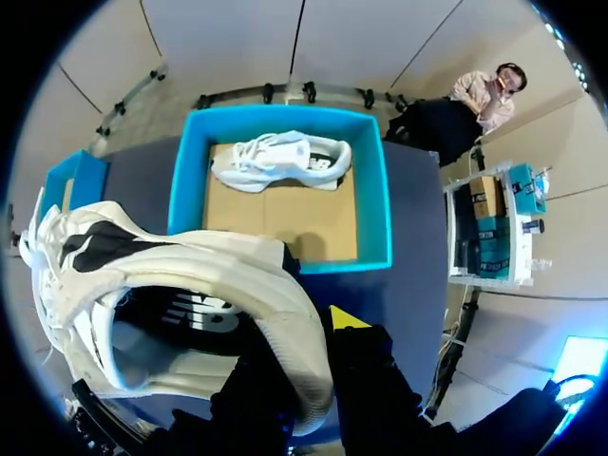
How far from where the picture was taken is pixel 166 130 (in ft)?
3.529

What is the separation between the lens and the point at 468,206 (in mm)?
1142

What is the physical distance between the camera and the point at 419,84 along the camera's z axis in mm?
1169

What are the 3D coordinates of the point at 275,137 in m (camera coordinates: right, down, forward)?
(-0.079, -0.181, 0.338)

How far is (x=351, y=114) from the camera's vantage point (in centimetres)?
33.8

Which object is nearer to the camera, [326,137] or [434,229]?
[326,137]

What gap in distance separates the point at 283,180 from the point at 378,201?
21.5 centimetres

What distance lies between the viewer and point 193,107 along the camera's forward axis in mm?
1121

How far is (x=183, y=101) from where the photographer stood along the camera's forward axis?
3.615ft

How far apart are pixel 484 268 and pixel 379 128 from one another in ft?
4.385

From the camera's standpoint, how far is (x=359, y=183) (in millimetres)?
438

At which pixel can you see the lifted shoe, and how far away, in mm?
(181, 275), 71 mm

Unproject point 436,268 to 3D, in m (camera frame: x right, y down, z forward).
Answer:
(0.350, 0.102, 0.507)

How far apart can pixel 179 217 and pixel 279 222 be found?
21.3cm

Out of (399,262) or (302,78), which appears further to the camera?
(302,78)

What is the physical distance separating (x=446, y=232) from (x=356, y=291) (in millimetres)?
342

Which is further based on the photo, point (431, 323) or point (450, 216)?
point (450, 216)

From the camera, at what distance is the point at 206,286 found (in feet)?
0.235
